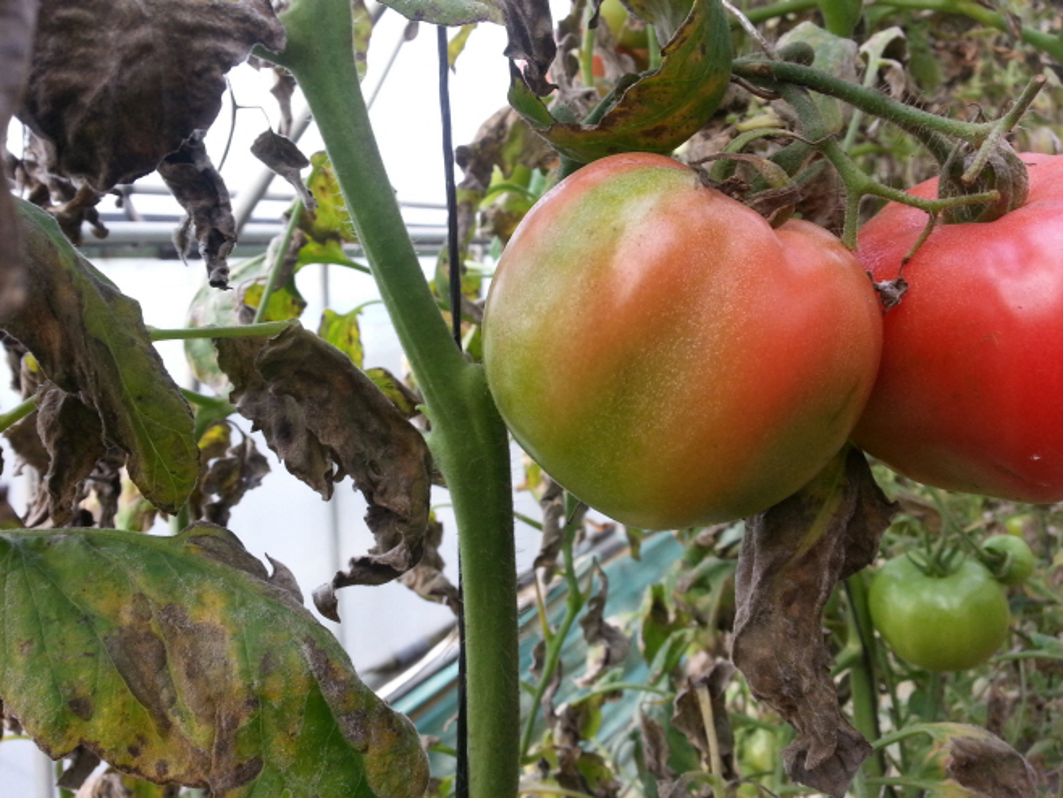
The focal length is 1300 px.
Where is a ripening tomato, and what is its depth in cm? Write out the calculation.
Location: (674, 344)
Edge pixels: (496, 277), (858, 412)
Span in the image = √((858 − 496)² + (412 − 277)²) = 386 px
Actual span ≈ 7.8 cm
Depth = focal length × actual span / span in the image = 1300 × 7.8 / 386 = 26.3 cm
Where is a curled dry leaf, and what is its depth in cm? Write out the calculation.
Location: (338, 441)
Edge pixels: (267, 341), (415, 564)
Span in the image = √((415 − 267)² + (564 − 341)²) = 268 px
Actual span ≈ 6.4 cm
Depth = focal length × actual span / span in the image = 1300 × 6.4 / 268 = 31.0 cm
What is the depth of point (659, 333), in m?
0.260
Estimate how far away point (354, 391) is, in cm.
31.1
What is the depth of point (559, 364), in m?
0.264
